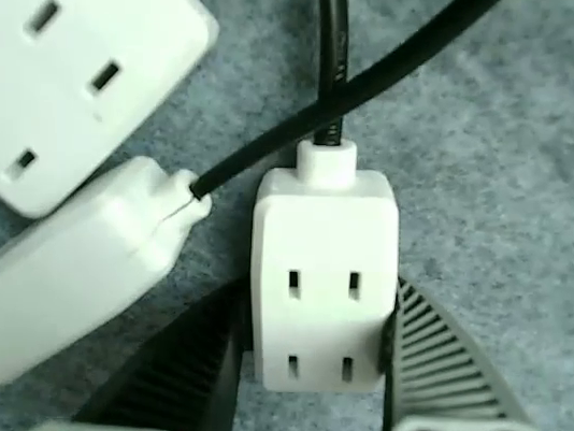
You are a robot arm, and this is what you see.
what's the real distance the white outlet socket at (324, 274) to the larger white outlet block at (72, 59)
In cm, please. I'd say 5.6 cm.
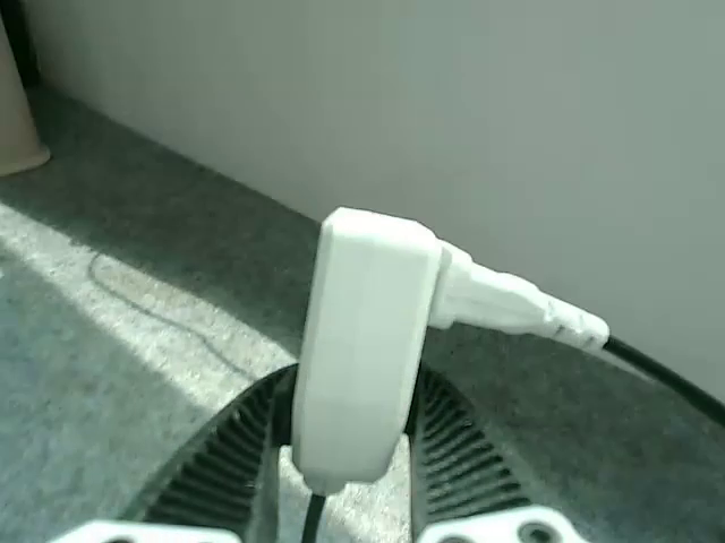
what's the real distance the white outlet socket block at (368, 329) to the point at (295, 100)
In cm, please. I'd say 26.2 cm.
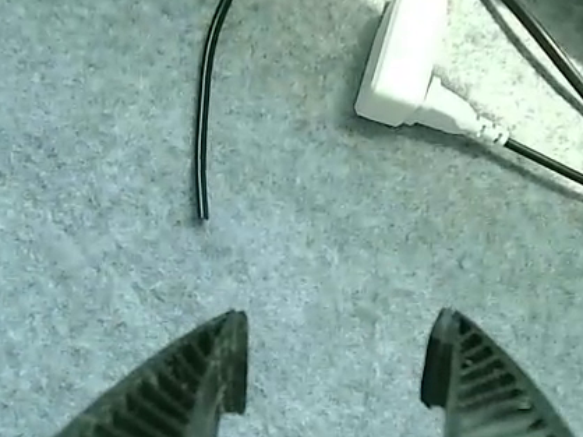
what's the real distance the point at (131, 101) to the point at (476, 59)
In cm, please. I'd say 14.2 cm.
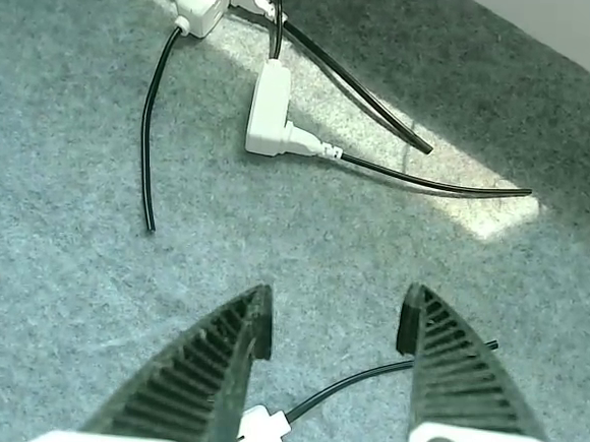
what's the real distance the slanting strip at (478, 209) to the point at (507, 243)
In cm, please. I'd say 2.7 cm.
